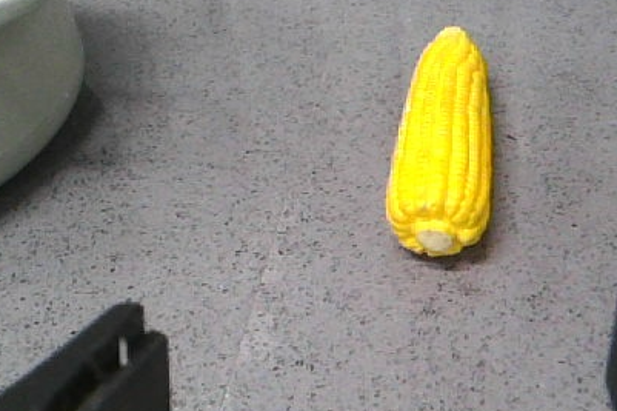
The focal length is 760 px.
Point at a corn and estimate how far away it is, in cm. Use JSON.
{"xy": [437, 203], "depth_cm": 35.2}
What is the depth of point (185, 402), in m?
0.328
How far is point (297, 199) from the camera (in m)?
0.418
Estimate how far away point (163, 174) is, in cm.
43.9
